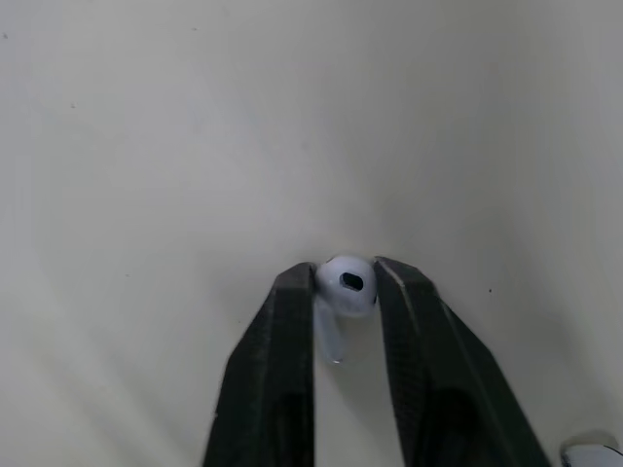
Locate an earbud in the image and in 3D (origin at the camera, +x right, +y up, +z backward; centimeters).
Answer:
(347,281), at (0.9, -1.2, -9.7)

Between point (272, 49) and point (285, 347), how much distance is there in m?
0.07

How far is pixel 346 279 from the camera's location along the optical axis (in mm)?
97

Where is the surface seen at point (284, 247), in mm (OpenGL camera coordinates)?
(-7, -3, -101)

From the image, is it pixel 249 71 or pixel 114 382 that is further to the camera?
pixel 114 382

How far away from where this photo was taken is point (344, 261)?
9.7 cm

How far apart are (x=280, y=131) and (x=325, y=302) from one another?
45mm

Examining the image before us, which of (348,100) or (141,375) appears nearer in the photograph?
(348,100)

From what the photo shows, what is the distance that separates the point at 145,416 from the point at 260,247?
2.75 inches

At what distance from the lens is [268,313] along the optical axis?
0.07 m

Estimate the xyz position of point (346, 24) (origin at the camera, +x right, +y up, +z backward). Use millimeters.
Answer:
(8, 48, -85)

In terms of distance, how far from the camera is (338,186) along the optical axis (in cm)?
9.6

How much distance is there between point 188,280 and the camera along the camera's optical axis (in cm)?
10.4

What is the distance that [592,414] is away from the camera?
0.343 feet

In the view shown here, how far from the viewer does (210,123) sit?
0.09 metres

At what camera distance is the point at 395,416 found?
0.252ft

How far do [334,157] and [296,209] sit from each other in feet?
0.05
